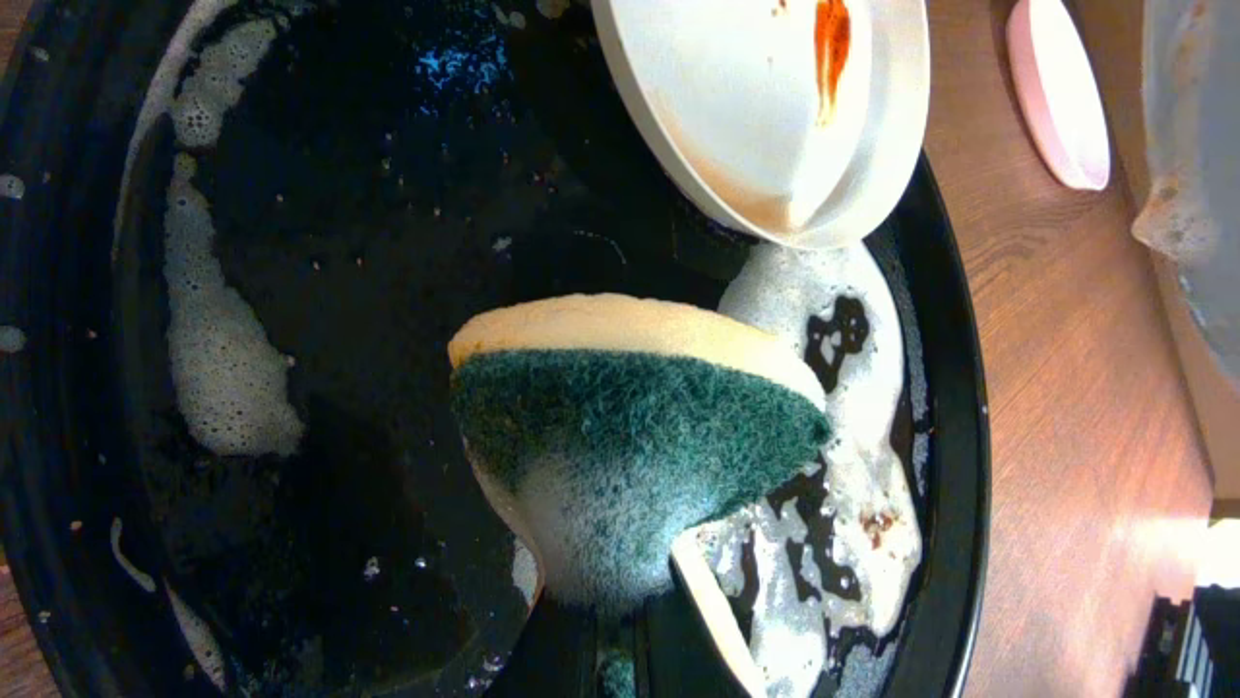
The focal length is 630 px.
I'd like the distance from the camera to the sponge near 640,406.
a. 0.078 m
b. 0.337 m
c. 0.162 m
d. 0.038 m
a
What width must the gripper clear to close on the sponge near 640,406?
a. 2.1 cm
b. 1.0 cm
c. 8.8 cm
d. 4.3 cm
d
